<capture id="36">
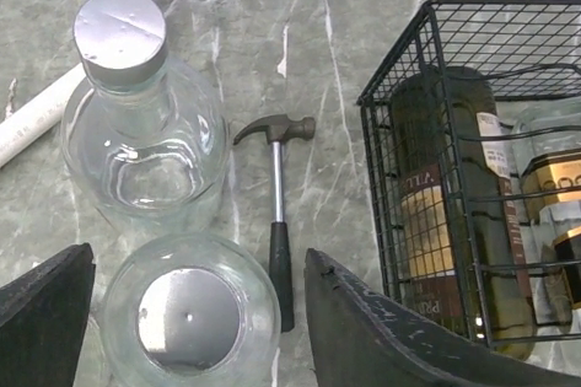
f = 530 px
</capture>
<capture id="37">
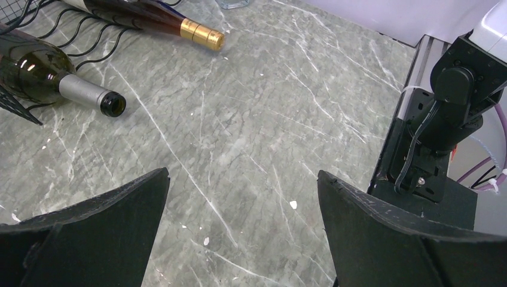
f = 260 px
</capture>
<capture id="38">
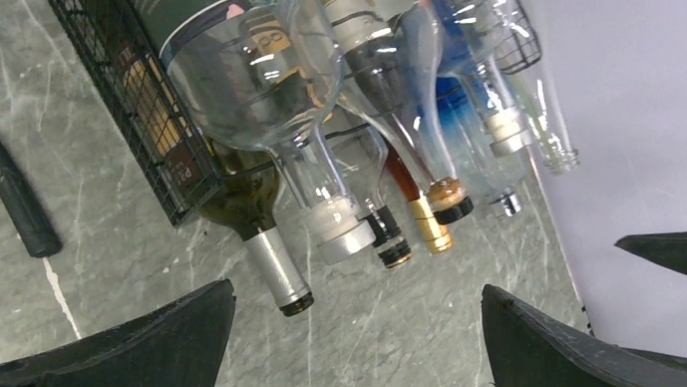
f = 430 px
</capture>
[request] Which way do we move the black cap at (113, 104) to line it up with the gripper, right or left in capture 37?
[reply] Right
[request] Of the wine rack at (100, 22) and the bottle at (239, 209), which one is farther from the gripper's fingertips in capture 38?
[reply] The wine rack
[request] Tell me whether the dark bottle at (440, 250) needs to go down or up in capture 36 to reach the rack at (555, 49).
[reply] Up
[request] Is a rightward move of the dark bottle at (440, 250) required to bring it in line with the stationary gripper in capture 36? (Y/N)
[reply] N
